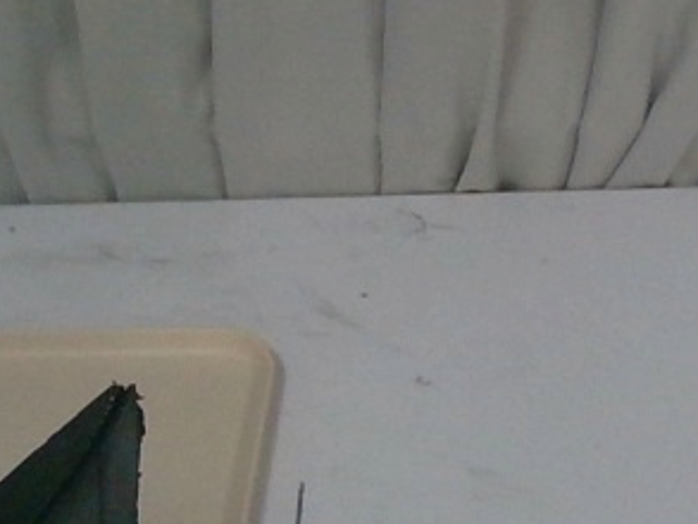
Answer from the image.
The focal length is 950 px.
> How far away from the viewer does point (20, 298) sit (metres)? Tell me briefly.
From where the picture was taken, point (20, 298) is about 0.557 m away.
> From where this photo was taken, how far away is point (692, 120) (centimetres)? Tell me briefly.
In camera coordinates, point (692, 120) has a depth of 56.8 cm.
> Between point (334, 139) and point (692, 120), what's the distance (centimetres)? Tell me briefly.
Taking depth into account, point (334, 139) and point (692, 120) are 22.2 cm apart.
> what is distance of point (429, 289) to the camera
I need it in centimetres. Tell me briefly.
From where the picture was taken, point (429, 289) is about 54.6 cm away.
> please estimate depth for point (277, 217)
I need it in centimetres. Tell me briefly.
The z-distance from the camera to point (277, 217) is 61.2 cm.
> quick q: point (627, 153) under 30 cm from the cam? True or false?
false
